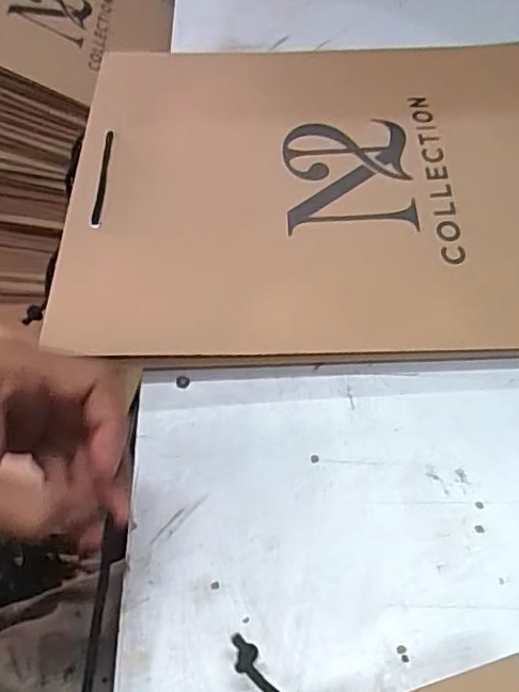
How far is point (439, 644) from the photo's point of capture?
0.31 metres

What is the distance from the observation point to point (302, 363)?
15.83 inches

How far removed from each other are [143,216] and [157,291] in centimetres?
6.9

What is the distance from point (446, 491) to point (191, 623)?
159mm

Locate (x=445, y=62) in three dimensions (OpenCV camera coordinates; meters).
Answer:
(0.179, -0.271, 0.594)

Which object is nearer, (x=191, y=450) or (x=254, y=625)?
(x=254, y=625)

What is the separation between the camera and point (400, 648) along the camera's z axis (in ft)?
1.01

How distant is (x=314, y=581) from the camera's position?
328 mm

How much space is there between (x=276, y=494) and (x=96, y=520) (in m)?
0.11

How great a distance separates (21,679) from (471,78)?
593 mm

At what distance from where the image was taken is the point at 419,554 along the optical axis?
1.094 feet

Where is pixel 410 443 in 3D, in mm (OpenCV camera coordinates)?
(92, 60, 372)

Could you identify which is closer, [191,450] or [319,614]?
[319,614]

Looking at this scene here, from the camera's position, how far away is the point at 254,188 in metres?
0.47

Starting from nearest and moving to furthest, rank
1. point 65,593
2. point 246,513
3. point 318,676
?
point 318,676
point 246,513
point 65,593

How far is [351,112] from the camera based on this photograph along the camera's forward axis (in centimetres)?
52.2

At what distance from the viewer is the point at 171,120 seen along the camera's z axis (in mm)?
519

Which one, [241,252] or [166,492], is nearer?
[166,492]

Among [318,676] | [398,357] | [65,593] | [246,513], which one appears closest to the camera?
[318,676]

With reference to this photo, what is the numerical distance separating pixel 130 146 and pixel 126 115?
0.109 feet

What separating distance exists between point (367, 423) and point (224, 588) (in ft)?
0.43

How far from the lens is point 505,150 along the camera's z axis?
0.49 meters

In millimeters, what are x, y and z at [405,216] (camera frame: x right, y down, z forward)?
(108, -95, 456)
